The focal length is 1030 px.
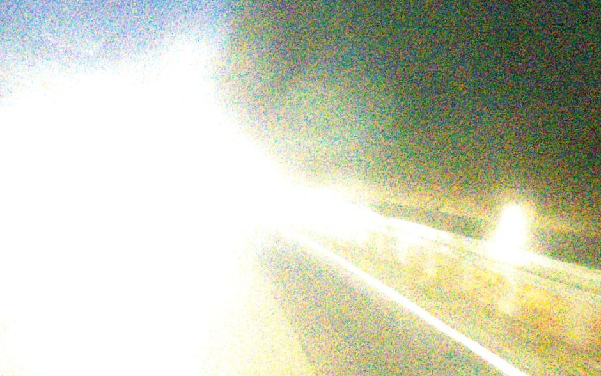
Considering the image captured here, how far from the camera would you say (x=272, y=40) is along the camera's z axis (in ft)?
164

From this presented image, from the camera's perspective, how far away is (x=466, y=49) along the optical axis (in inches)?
1141

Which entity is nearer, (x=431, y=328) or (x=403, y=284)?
(x=431, y=328)

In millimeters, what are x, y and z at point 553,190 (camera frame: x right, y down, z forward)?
(3530, 38, 14590)

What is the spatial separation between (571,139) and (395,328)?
310 inches

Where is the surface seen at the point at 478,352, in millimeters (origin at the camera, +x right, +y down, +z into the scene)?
(1565, 1373, 9187)

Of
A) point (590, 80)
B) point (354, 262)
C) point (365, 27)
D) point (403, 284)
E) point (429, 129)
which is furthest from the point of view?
point (365, 27)

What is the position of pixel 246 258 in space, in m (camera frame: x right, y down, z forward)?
(-0.93, 1.16, 17.85)

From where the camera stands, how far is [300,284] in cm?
1385

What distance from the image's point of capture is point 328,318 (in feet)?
35.6

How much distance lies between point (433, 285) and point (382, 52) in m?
28.5

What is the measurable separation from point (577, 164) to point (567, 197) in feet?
3.87

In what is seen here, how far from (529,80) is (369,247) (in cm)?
501

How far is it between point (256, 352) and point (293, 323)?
160 cm

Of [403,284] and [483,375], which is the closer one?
[483,375]

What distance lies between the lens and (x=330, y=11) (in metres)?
37.1

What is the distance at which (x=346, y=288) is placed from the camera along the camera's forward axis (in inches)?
528

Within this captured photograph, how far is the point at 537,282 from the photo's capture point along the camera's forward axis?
455 inches

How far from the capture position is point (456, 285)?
44.4ft

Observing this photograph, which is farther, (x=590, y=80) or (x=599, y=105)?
(x=590, y=80)

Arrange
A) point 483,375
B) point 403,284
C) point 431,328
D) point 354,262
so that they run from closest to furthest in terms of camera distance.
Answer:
point 483,375
point 431,328
point 403,284
point 354,262

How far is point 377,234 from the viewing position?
22.5 meters

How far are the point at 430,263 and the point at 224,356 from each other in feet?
26.3
